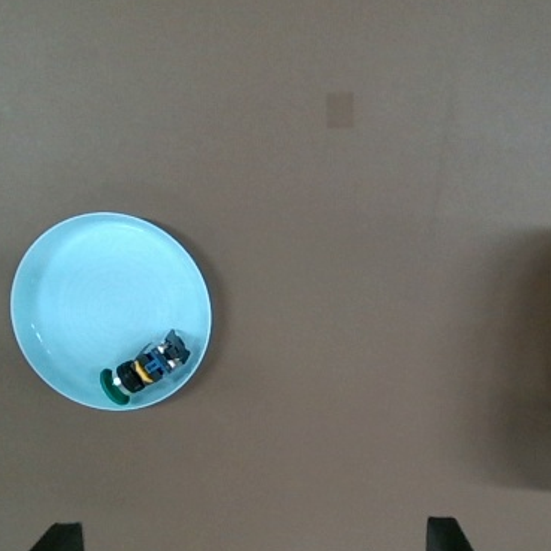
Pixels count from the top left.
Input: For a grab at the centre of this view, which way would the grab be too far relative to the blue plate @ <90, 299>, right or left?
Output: right
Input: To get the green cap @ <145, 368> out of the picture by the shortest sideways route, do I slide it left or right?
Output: left
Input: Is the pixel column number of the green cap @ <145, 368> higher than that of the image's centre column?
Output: no
